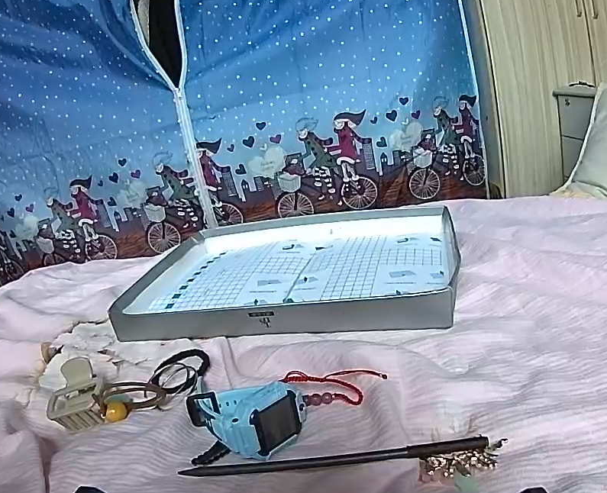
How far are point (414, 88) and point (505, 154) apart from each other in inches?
14.06

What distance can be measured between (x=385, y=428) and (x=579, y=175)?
32.03 inches

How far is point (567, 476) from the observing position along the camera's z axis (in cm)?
19.3

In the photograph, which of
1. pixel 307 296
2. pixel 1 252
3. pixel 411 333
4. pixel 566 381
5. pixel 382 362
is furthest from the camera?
pixel 1 252

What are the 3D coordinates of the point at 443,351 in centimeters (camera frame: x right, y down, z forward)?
(10.5, 7.6, 33.5)

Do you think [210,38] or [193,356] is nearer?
[193,356]

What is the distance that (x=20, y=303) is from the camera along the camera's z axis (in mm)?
602

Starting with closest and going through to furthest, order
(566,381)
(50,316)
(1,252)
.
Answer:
(566,381) → (50,316) → (1,252)

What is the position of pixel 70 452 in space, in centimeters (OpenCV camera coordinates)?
(-16.0, 13.1, 26.7)

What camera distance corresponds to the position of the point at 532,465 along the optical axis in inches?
8.16

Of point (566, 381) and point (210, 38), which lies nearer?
point (566, 381)

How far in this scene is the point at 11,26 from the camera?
108.4 cm

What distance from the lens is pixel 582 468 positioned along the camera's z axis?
19.5 cm

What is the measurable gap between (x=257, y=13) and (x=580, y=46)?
0.941 m

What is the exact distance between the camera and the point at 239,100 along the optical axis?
3.814 feet

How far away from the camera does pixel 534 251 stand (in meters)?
0.424

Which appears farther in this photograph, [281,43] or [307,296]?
[281,43]

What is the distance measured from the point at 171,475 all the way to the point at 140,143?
1089mm

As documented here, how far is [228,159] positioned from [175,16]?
0.435m

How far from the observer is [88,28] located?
43.05 inches

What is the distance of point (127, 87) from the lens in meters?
1.149

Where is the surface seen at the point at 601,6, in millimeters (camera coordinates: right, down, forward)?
(901, -830, 1128)

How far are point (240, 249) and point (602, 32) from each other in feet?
4.389
